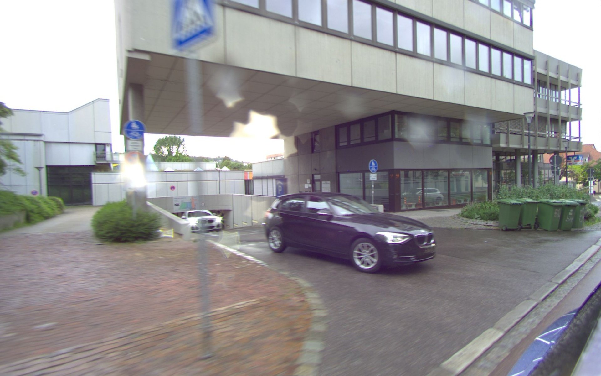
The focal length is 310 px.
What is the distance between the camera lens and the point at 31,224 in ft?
49.9

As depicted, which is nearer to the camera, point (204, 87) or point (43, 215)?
point (204, 87)

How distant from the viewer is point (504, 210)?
11.4m

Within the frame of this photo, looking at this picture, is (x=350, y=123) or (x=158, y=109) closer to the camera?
(x=158, y=109)

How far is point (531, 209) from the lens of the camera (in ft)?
36.8

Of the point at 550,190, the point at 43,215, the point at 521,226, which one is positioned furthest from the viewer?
the point at 43,215

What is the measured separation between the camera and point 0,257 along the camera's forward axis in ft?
22.1

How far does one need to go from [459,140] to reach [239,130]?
14.6 meters

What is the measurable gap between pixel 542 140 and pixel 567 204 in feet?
72.0

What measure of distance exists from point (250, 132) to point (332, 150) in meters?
6.42

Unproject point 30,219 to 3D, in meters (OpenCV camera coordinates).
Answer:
(-13.70, 1.73, 16.00)

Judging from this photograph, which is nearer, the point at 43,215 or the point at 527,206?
the point at 527,206

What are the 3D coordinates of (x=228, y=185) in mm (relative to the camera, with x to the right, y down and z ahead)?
(-9299, 87, 42650)

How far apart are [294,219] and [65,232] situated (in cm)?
926

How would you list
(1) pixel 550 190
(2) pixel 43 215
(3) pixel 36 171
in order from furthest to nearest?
(3) pixel 36 171
(2) pixel 43 215
(1) pixel 550 190

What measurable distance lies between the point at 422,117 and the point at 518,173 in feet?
61.3

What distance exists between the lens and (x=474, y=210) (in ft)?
42.1

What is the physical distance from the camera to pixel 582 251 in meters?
7.36

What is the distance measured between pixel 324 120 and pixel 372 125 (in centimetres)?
372

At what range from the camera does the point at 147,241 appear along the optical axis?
932 centimetres

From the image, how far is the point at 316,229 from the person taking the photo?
6.51m

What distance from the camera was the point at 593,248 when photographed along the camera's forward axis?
7615mm

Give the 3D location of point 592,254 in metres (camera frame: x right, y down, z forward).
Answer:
(6.69, 1.51, 7.02)
